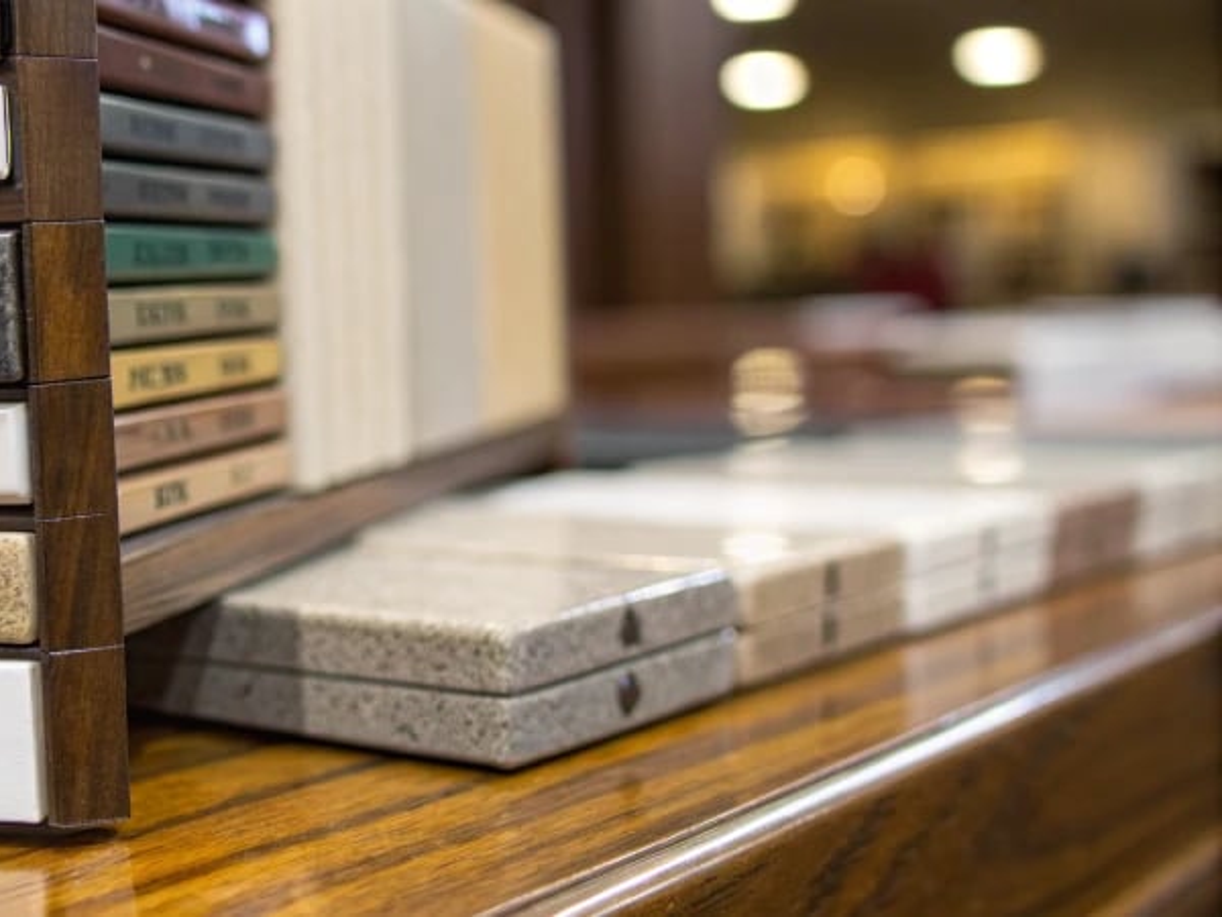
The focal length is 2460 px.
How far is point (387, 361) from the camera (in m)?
0.54
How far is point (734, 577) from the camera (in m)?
0.48
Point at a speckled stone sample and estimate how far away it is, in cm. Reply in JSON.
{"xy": [445, 708], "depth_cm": 43.6}
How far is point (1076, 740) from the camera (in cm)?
50.0
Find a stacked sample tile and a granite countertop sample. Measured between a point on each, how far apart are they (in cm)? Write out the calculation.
Stacked sample tile: pixel (449, 651), depth ≈ 43.4 cm
Granite countertop sample: pixel (451, 618), depth ≈ 43.8 cm
Gap across the image ≈ 0.6 cm
Depth gap = 43.8 − 43.4 = 0.4 cm
Total distance = √(gap across the image² + depth gap²) = √(0.6² + 0.4²) = 0.7 cm
